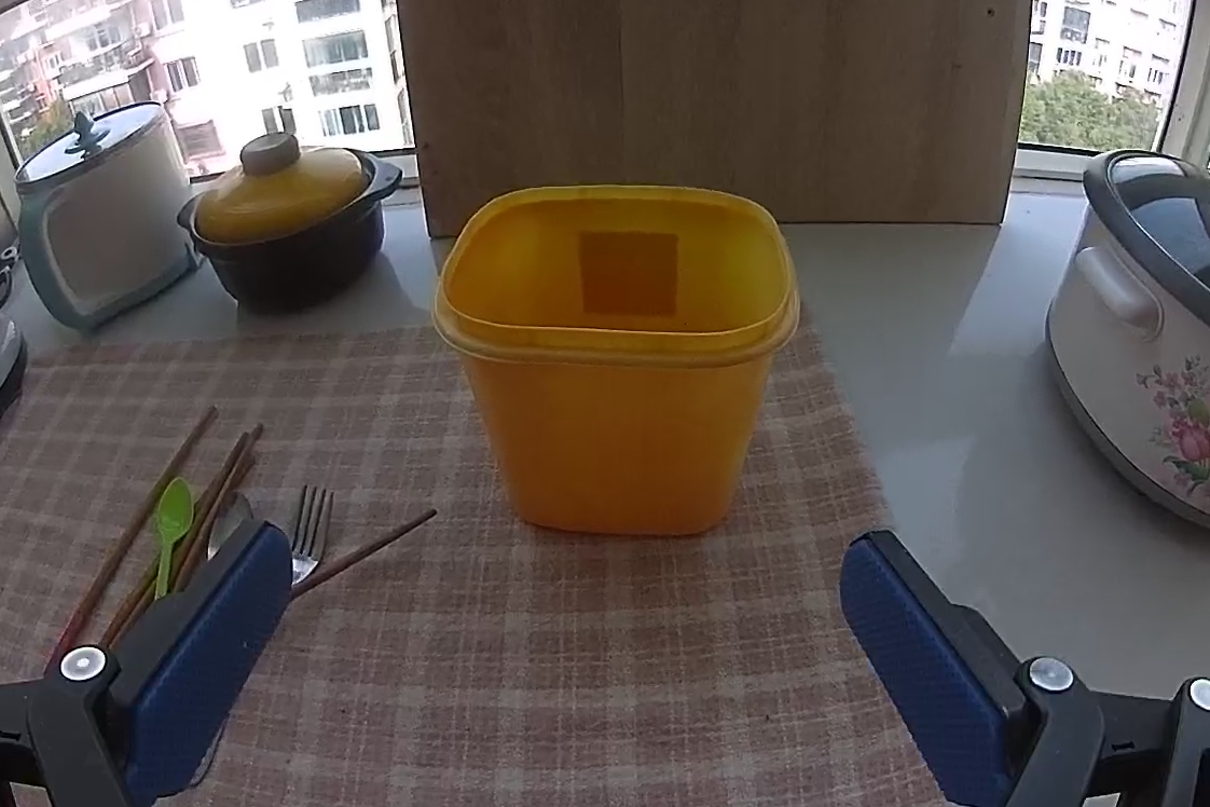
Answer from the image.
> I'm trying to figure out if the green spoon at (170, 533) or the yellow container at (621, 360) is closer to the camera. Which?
The yellow container sits closer.
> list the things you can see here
yellow container, chopsticks, spoons, fork, pots, checked cloth, wooden board
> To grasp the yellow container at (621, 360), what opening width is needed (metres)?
Best guess: 0.116 metres.
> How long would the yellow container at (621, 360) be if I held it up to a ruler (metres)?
Around 0.171 metres long.
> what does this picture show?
an open yellow container stands on a checked cloth on a counter, with some cutlery to its left and pots around it.
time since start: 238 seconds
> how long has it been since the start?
it's been 238 seconds since the start.
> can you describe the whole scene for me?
a gripper with blue pads reaches over a light counter where an open yellow container sits on a checked cloth. chopsticks, spoons and a fork lie on the left, and there are pots on both sides. behind them are a wooden board and windows looking out on buildings.
